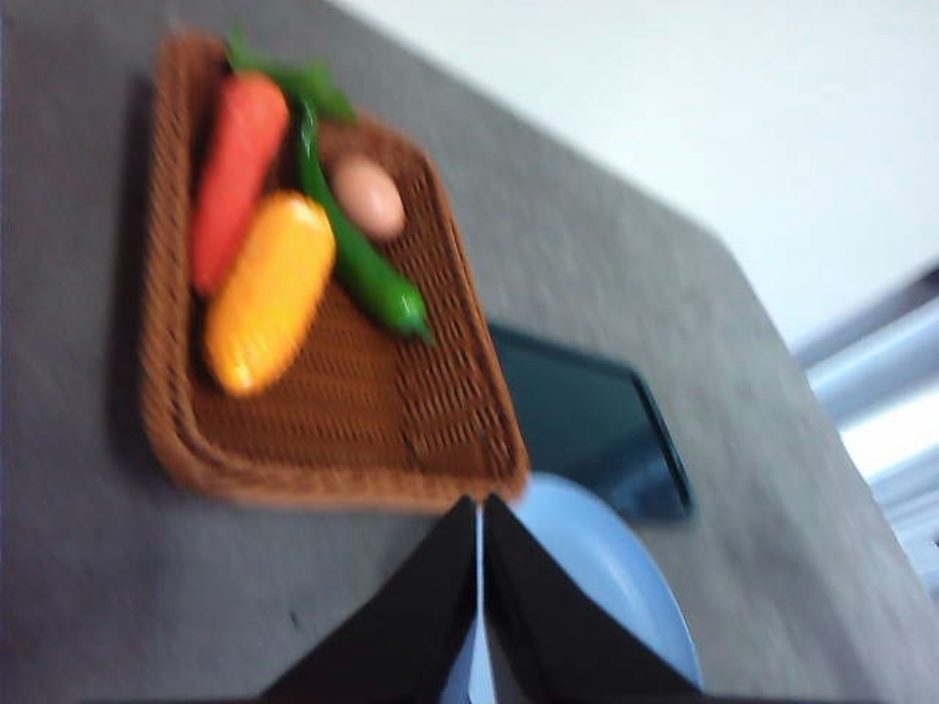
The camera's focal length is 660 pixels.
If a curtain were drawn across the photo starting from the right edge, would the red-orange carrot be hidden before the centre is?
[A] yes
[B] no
B
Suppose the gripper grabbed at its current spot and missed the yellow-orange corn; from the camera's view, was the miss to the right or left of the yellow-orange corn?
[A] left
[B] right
B
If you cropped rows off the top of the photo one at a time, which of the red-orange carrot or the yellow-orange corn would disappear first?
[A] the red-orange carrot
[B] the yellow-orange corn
A
